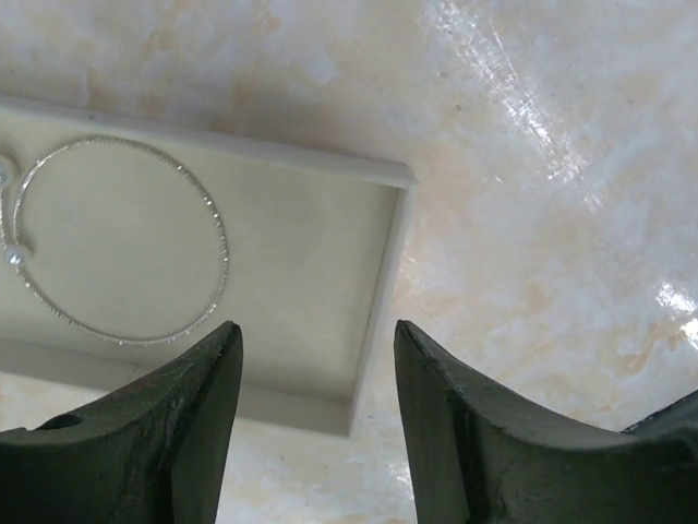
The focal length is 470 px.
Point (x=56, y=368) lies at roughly 25 centimetres from the camera.
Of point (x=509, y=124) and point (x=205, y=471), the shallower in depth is point (x=205, y=471).
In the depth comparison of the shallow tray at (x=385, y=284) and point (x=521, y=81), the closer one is point (x=521, y=81).
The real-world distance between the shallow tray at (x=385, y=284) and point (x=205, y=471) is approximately 14 centimetres.
